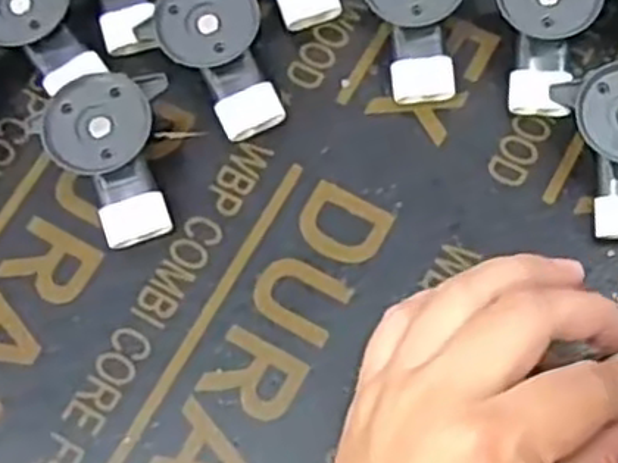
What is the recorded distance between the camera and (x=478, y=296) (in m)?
0.270

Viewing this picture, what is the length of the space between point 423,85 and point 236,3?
0.085m

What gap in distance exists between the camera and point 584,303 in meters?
0.267

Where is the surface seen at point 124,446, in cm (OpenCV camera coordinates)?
(-7.0, 8.3, 34.2)

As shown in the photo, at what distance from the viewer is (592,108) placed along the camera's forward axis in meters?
0.334

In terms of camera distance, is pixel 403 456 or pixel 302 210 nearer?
pixel 403 456

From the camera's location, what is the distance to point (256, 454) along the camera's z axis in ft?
1.100

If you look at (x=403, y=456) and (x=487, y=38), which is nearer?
(x=403, y=456)

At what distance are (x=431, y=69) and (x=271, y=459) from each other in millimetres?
173

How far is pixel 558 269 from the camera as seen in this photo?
0.287 m

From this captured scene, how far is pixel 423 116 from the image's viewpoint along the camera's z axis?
372mm

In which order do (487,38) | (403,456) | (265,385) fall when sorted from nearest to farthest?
1. (403,456)
2. (265,385)
3. (487,38)

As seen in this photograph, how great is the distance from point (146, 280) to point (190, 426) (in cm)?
6.4

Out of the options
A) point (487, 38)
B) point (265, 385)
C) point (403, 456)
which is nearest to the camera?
point (403, 456)

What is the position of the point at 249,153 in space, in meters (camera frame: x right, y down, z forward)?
(-0.024, -0.033, 0.378)

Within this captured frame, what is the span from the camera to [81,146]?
35.9 centimetres

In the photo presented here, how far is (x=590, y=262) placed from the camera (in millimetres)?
343

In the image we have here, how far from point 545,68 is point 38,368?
0.239m

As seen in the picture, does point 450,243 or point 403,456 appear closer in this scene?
point 403,456

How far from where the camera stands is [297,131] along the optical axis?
1.240 ft

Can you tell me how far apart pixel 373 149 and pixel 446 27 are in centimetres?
6.5

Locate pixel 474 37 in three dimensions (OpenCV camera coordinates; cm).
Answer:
(7.4, -8.6, 38.0)

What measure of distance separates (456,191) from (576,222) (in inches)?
2.00
